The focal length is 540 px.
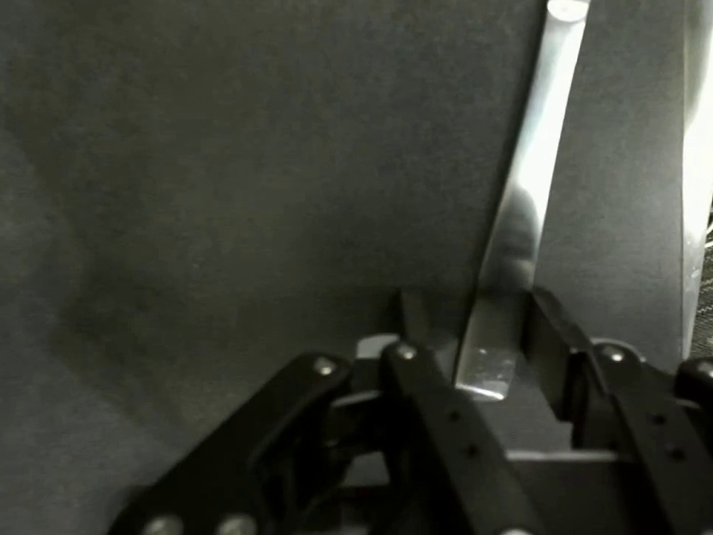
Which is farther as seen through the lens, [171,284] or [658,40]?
[171,284]

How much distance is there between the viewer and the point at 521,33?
145 millimetres

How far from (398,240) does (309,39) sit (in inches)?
2.41

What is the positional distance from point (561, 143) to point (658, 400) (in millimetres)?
82

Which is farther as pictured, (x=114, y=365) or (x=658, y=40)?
(x=114, y=365)

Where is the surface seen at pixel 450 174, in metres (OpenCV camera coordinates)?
(0.027, -0.027, 0.157)

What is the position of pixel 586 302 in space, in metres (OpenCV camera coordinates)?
(0.073, 0.011, 0.169)

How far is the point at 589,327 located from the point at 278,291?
0.099 metres

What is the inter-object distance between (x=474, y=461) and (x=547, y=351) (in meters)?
0.078

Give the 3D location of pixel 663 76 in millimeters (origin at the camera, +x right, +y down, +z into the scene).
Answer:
(85, -53, 147)

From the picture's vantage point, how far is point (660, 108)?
150mm

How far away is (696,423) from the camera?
4.35 inches

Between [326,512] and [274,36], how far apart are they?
0.489ft

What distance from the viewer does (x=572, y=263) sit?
0.542 ft

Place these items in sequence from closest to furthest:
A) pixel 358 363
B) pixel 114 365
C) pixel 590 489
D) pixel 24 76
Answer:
pixel 590 489, pixel 358 363, pixel 24 76, pixel 114 365

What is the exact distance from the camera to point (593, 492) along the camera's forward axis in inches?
3.35

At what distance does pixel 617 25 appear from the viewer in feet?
0.471

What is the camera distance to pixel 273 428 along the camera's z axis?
9.8 centimetres

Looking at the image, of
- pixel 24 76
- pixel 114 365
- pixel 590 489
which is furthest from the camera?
pixel 114 365

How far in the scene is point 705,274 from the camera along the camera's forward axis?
1.135m

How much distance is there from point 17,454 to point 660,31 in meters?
0.240

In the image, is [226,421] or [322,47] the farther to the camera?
[322,47]

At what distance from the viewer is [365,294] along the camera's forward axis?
0.557ft
